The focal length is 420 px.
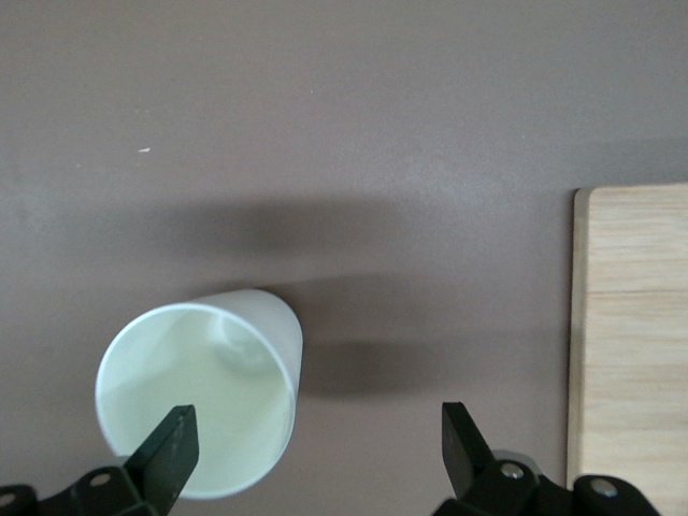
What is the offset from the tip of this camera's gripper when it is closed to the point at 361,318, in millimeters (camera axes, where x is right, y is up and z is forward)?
(19, 28, 63)

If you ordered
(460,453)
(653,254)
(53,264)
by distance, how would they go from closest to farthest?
(460,453)
(653,254)
(53,264)

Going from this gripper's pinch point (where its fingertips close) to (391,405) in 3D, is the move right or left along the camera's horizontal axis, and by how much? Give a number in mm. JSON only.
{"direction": "right", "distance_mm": 36}

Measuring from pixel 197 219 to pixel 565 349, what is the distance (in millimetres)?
211

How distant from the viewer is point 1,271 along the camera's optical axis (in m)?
0.23

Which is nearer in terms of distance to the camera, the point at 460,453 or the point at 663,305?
the point at 460,453

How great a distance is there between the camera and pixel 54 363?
24.0 centimetres

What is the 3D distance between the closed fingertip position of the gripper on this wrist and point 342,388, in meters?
0.07

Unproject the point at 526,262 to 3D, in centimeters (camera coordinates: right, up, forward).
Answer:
(9.5, -0.2, 21.8)

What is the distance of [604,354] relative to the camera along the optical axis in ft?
0.68

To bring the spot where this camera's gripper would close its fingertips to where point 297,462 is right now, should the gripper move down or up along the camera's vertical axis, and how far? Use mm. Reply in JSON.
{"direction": "down", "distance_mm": 57}

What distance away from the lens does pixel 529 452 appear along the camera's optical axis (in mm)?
229

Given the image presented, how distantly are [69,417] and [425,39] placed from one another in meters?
0.29

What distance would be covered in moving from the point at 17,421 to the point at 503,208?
305 mm

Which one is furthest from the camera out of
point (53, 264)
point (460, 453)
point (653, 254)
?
point (53, 264)

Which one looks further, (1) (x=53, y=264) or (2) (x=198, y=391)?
(1) (x=53, y=264)

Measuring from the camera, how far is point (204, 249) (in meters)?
0.23

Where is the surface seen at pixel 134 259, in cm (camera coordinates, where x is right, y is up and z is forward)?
(-11.8, 0.0, 23.0)

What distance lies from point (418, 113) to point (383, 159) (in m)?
0.03

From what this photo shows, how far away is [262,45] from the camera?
0.21m

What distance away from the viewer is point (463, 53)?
0.21m

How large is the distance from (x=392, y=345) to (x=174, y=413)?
121mm

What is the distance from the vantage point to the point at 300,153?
219 mm

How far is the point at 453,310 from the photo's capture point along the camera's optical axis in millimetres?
223

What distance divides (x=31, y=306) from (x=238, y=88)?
0.563 ft

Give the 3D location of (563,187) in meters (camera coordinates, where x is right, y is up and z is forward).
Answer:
(0.112, 0.037, 0.213)

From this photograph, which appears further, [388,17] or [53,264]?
[53,264]
